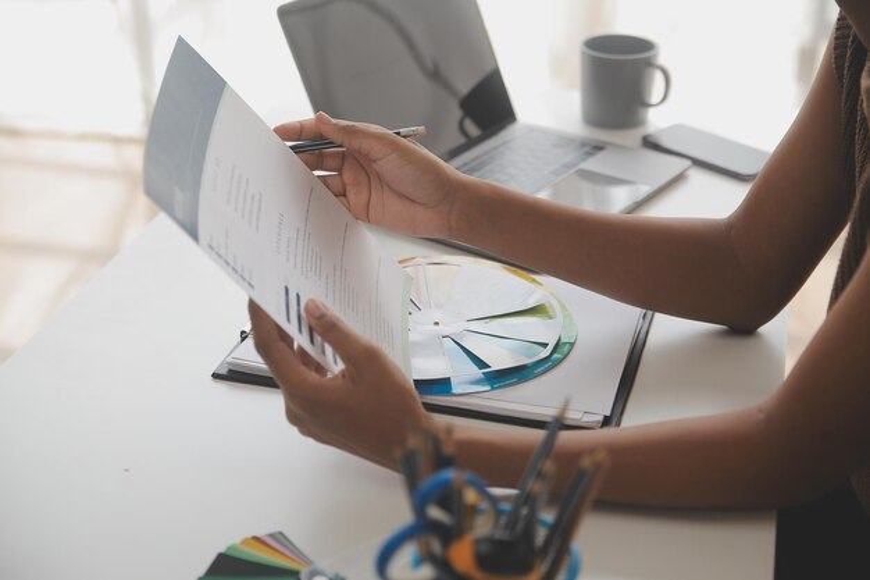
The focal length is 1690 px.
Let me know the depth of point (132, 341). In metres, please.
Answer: 1.3
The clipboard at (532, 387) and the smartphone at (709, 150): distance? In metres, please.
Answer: 0.5
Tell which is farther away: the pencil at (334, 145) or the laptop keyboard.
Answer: laptop keyboard
